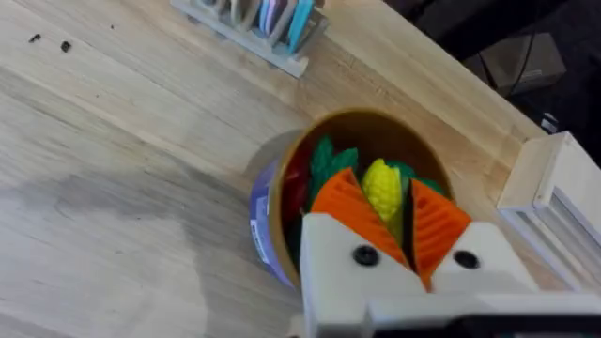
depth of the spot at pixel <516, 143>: 0.440 m
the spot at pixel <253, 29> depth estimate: 0.299 m
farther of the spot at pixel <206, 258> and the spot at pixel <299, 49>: the spot at pixel <299, 49>
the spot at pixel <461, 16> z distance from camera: 1.440 m
